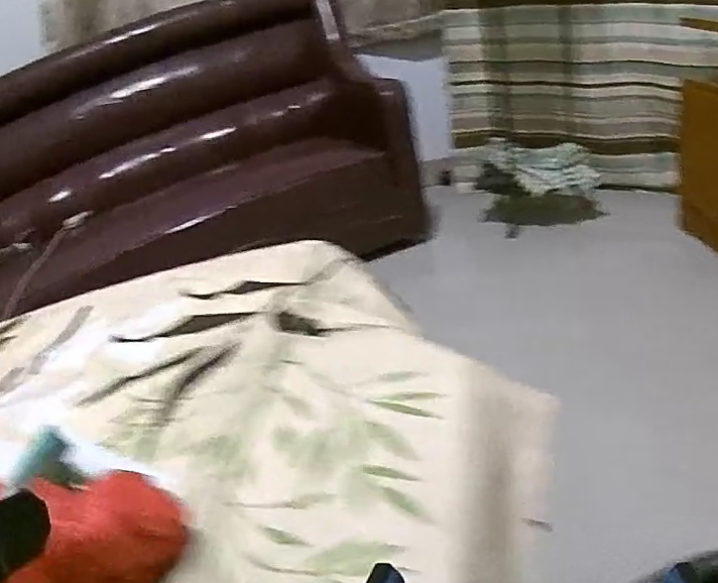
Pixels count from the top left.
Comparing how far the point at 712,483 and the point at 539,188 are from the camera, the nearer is the point at 712,483.
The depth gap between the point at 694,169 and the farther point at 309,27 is 0.7 m.
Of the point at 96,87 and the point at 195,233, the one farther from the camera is the point at 96,87.
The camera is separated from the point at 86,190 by 2.0 m.
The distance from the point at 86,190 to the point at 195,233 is 0.6 m.
